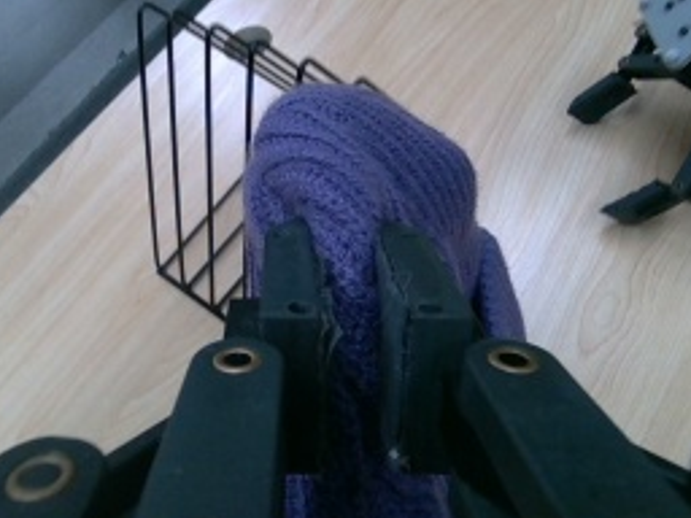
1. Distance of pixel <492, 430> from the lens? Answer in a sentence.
The distance from the camera to pixel <492, 430> is 65 millimetres.
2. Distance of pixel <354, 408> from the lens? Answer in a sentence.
The distance from the camera to pixel <354, 408> is 94 millimetres.
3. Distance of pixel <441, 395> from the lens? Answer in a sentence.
The distance from the camera to pixel <441, 395> is 82 millimetres.
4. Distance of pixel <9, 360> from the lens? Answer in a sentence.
The distance from the camera to pixel <9, 360> is 424 millimetres.
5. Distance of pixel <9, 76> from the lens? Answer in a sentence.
The distance from the camera to pixel <9, 76> is 1600 millimetres.
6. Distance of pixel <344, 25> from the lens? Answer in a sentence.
The distance from the camera to pixel <344, 25> is 545 millimetres.
